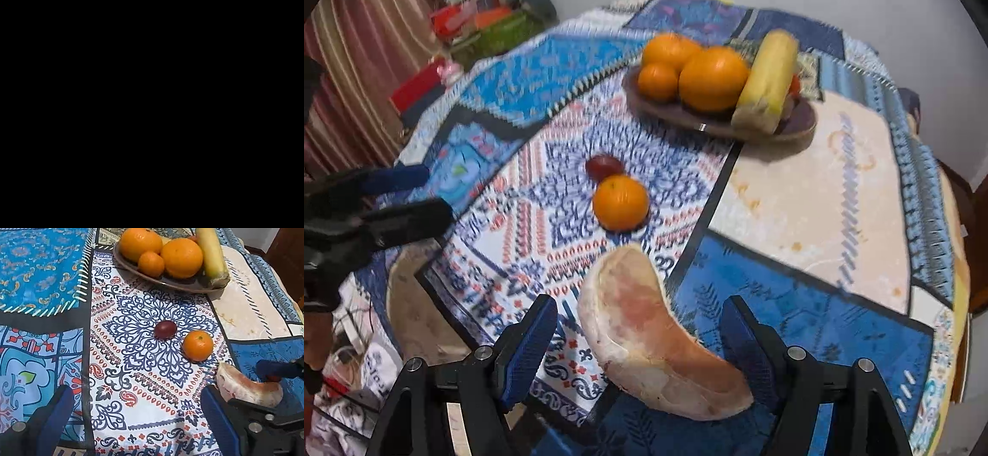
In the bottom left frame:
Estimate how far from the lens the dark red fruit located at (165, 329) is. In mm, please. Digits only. 212
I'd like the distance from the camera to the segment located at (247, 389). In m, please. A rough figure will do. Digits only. 0.17
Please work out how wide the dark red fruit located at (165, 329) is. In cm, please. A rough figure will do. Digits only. 3
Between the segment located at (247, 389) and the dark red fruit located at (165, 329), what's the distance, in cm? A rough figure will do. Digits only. 11
